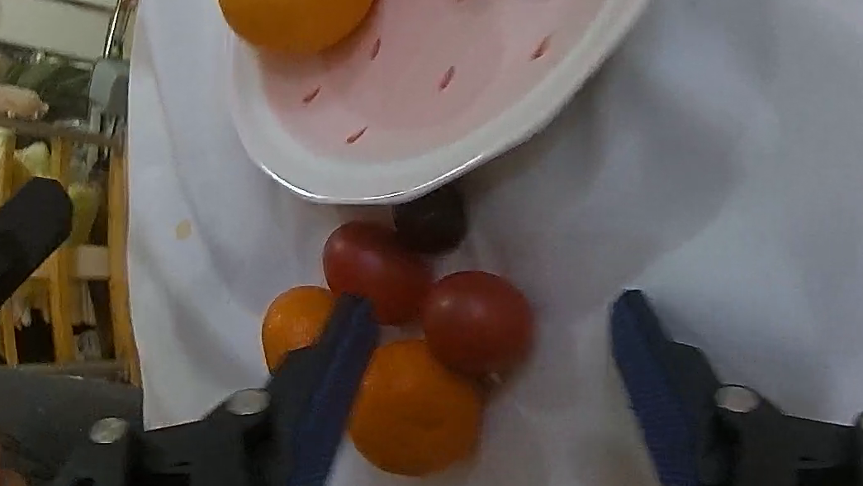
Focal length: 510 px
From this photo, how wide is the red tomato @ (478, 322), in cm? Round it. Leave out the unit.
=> 3
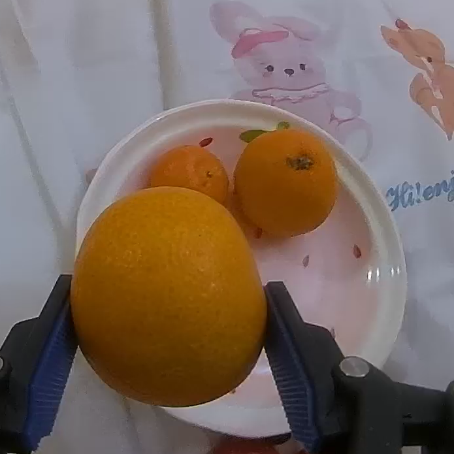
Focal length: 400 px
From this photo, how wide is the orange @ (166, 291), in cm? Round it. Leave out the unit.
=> 5
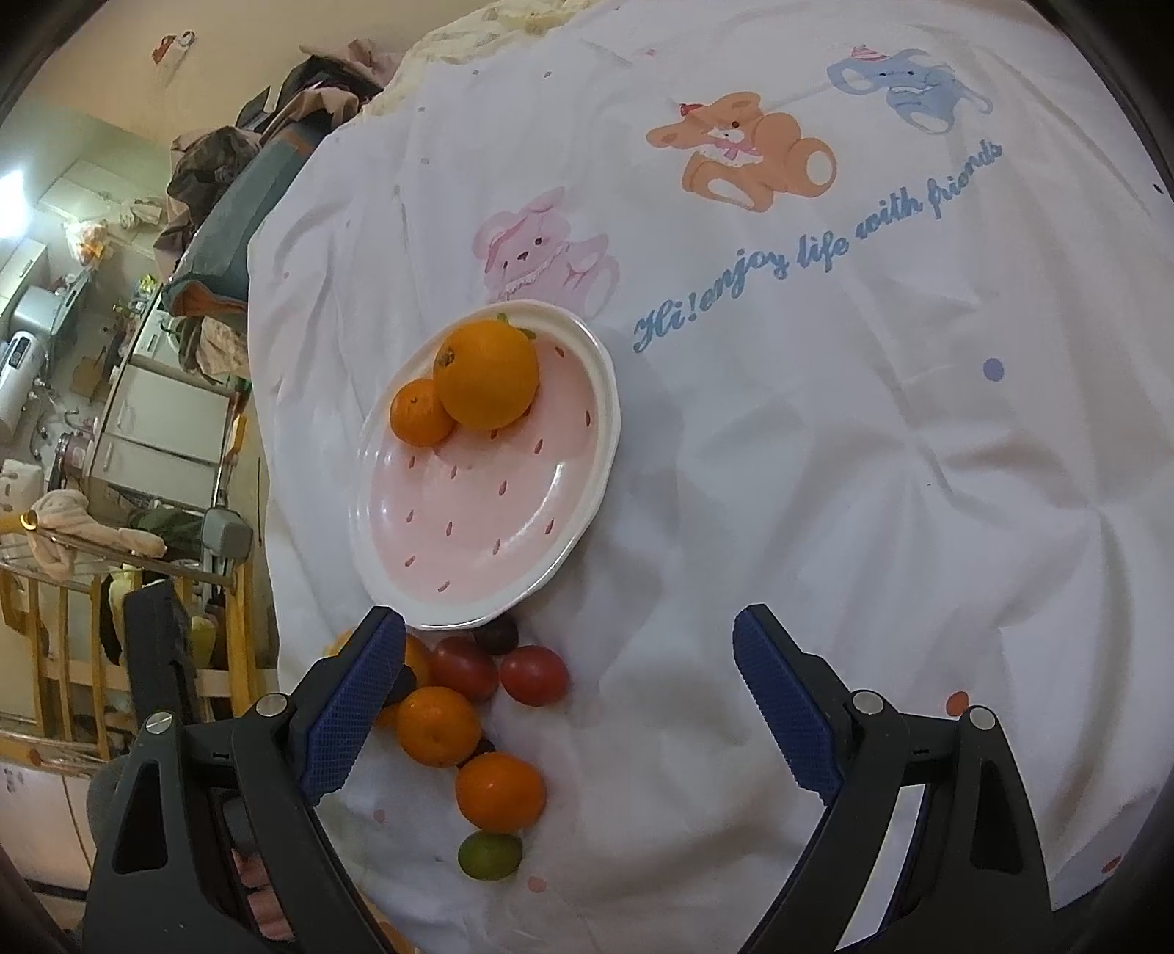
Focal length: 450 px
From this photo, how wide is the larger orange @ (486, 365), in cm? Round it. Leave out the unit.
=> 6
